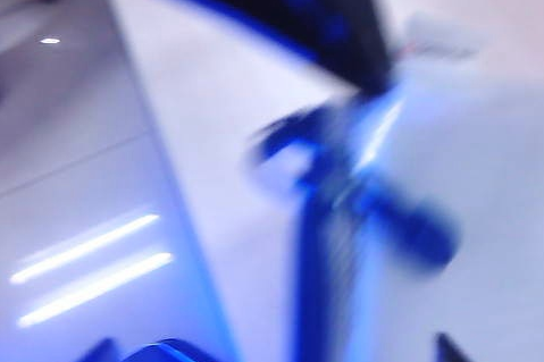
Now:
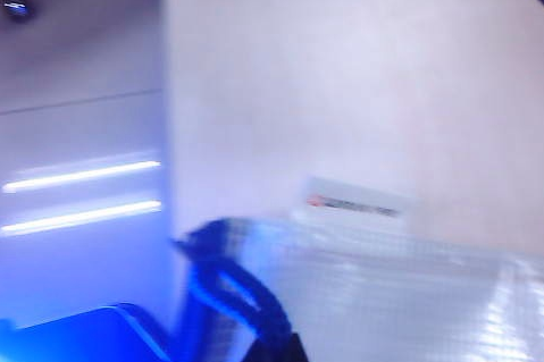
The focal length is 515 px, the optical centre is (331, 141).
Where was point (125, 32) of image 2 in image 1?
[88, 93]
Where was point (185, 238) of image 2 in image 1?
moved
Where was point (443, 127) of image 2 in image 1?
hidden
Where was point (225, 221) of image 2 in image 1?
moved
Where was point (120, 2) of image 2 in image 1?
[76, 66]
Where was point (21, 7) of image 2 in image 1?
out of view
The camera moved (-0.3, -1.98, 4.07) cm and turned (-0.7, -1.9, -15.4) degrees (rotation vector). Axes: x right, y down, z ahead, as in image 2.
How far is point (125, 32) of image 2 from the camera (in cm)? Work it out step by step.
Same point in image 1: (88, 93)
Lens distortion: small
Without the rotation = (88, 93) rotated by (0.7, 1.9, 15.4) degrees = (130, 28)
Parallax in x = 130 − 125 = 5 px, too small to triangulate
Depth by eye ≈ 128.9 cm
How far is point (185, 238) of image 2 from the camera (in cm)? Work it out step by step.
Same point in image 1: it moved, so can't triangulate
Depth by eye ≈ 19.7 cm
